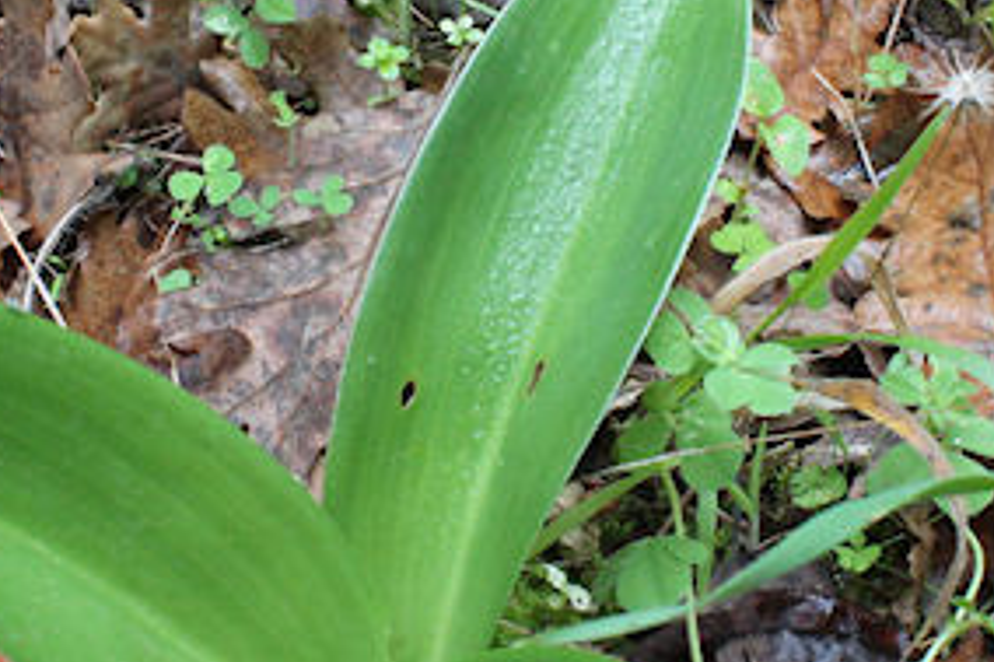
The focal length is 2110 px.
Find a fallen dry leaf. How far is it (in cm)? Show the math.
Location: (292, 285)
Endpoints: (229, 418), (400, 96)
Size in pixels = √((400 − 229)² + (418 − 96)²) = 365 px
Real size ≈ 7.0 cm
Distance = focal length × real size ÷ size in pixels = 2110 × 7.0 ÷ 365 = 40.5 cm
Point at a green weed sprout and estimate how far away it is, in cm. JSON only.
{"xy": [218, 520], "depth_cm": 29.8}
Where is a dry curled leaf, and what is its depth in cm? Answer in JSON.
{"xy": [985, 229], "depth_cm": 40.7}
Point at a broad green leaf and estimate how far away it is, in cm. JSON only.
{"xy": [5, 492], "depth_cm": 28.8}
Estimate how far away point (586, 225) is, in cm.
32.8
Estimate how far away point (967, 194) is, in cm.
41.1
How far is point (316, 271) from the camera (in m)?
0.409
